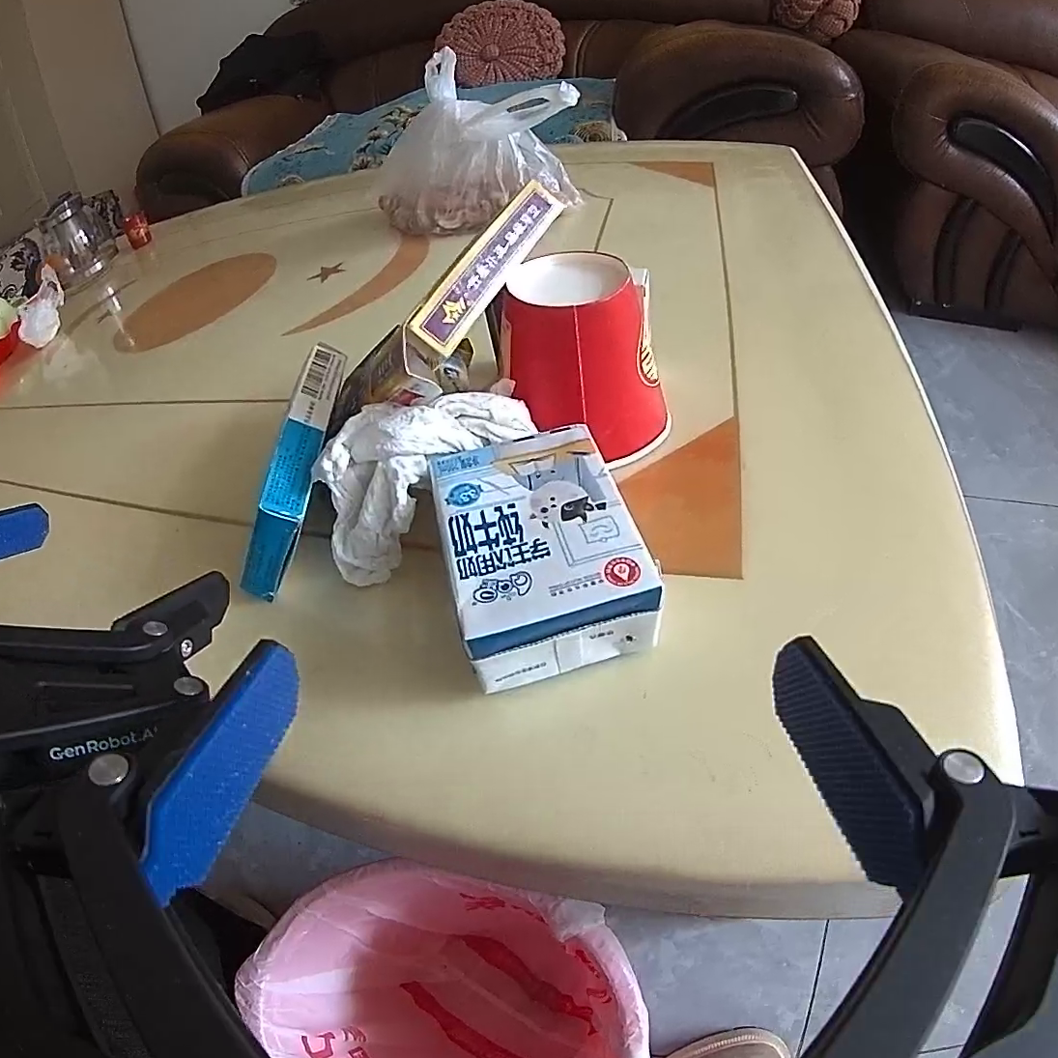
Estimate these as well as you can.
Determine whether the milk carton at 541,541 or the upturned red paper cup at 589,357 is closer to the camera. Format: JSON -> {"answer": "milk carton"}
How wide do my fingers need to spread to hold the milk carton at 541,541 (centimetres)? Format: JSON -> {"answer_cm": 6}
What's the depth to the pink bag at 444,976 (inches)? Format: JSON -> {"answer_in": 17}
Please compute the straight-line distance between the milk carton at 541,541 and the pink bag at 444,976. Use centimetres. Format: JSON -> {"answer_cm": 55}
